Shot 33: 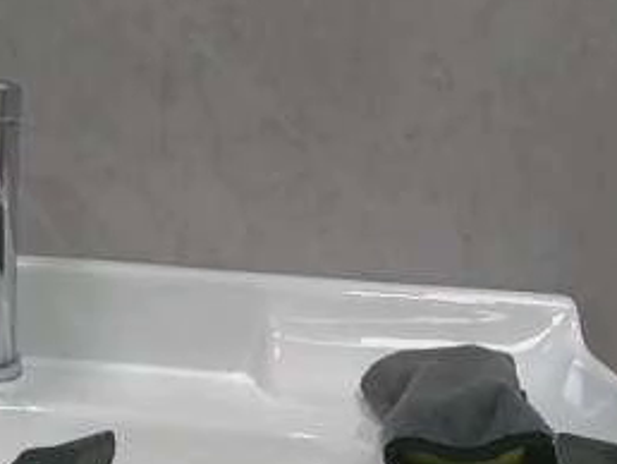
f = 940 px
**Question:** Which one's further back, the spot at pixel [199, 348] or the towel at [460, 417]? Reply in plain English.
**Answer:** Looks like the spot at pixel [199, 348].

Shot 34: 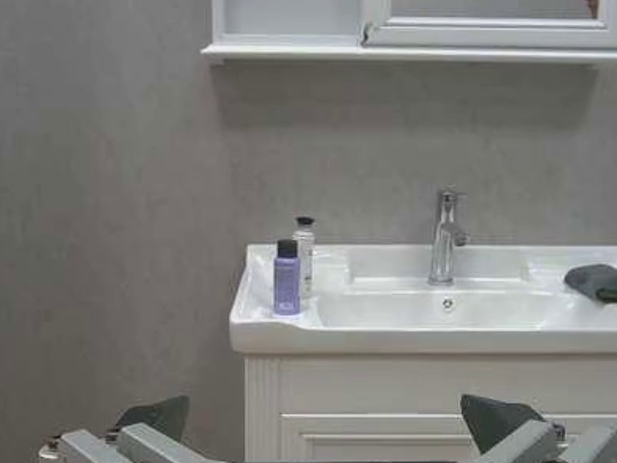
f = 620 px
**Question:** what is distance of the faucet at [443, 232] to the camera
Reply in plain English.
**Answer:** Roughly 122.8 cm from the viewpoint.

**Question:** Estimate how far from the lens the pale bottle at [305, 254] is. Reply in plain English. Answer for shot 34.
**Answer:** Looks like 110.8 cm.

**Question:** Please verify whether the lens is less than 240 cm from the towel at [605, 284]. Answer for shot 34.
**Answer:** Yes

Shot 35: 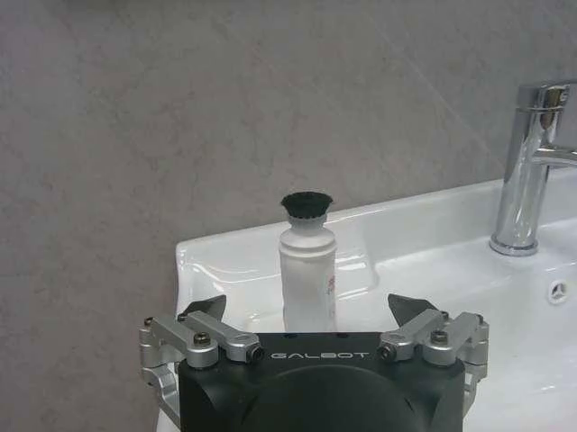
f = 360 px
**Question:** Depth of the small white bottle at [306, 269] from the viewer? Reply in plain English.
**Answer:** That's 23.0 cm.

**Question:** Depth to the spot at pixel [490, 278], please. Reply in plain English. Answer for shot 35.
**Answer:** I'd estimate 38.6 cm.

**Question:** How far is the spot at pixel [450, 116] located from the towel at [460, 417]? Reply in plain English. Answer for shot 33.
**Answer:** It comes to 25.7 cm.

